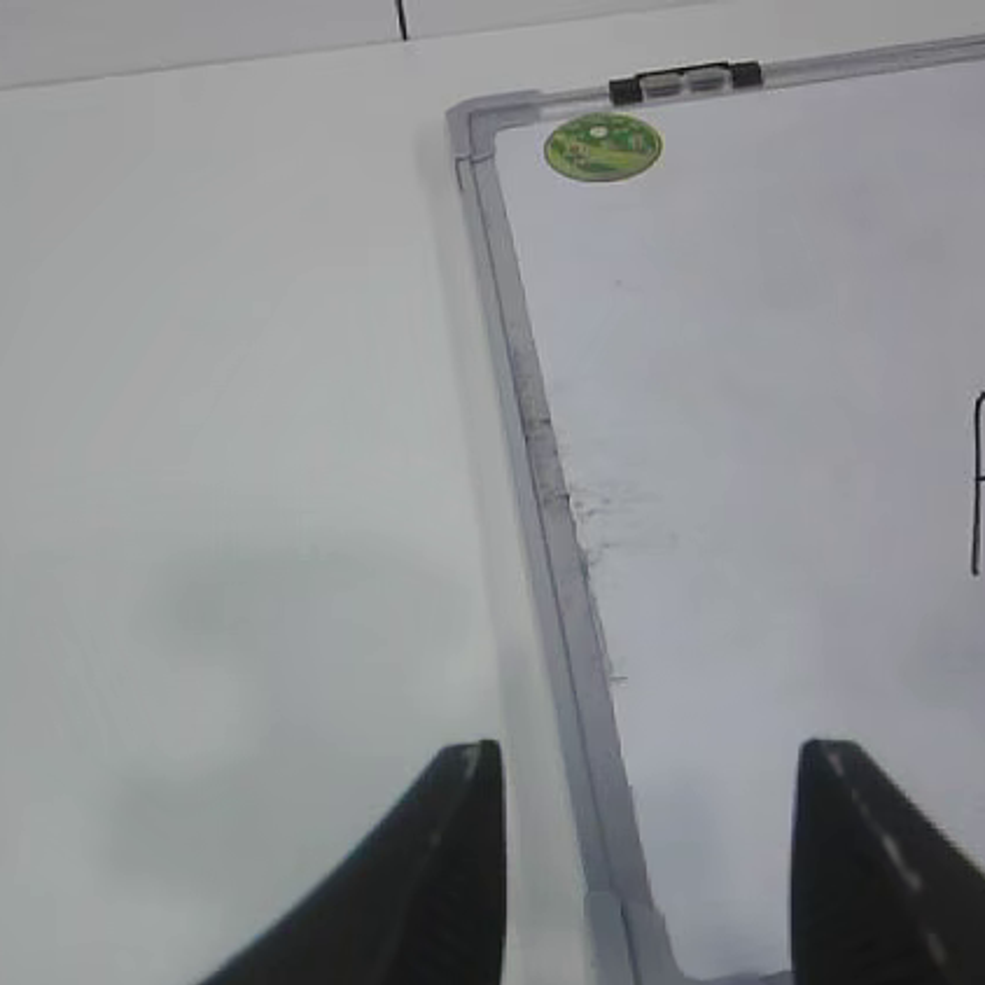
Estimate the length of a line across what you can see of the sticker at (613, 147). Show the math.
Real size ≈ 5.3 cm
Edge pixels: (547, 147), (661, 147)
Size in the image = 661 - 547 = 114 px
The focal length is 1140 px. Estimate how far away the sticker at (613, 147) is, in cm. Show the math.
Depth = focal length × real size / size in the image = 1140 × 5.3 / 114 = 53.0 cm
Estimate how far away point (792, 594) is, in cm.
37.5
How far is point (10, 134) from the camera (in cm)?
56.3
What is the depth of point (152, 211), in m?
0.520
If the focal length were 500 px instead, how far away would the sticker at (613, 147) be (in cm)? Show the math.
Depth = focal length × real size / size in the image = 500 × 5.3 / 114 = 23.2 cm
